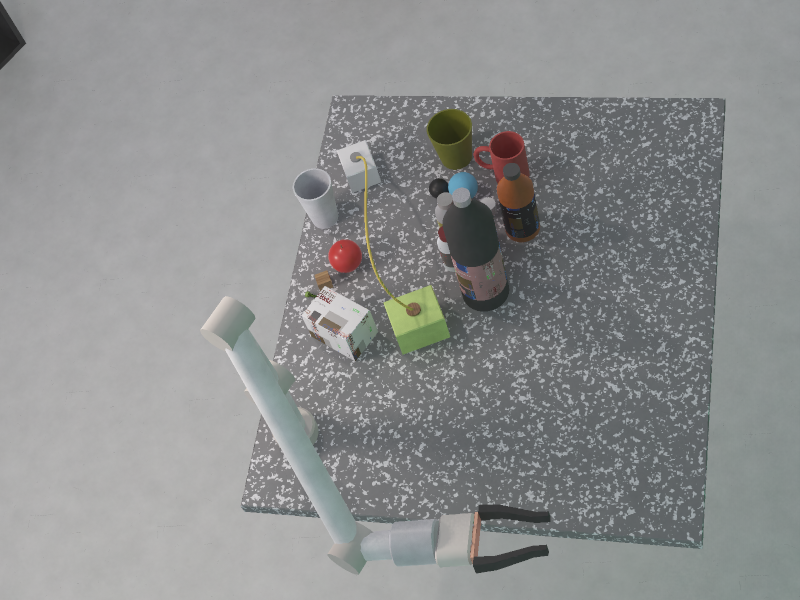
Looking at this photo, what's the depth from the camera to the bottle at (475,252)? 2.4 meters
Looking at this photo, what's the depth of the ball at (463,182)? 2.6 meters
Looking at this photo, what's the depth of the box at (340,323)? 2.5 meters
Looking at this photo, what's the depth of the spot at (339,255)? 2.6 meters
